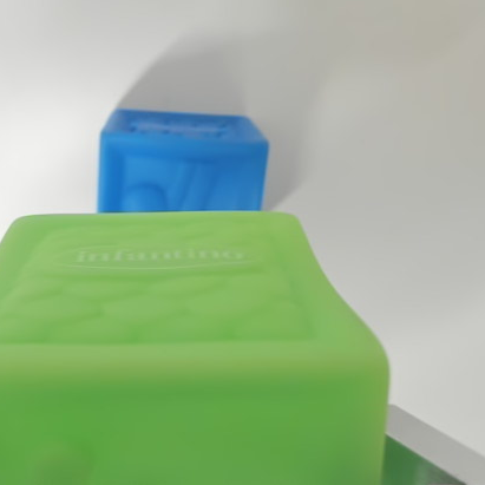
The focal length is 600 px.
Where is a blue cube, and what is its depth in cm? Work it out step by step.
Location: (163, 161)
Edge pixels: (101, 160), (266, 165)
Apparent size = √((266 - 101)² + (165 - 160)²) = 165 px
Actual size ≈ 5.3 cm
Depth = focal length · actual size / apparent size = 600 · 5.3 / 165 = 19.3 cm
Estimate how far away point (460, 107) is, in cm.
23.6
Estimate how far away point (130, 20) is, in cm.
22.7
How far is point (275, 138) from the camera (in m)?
0.240
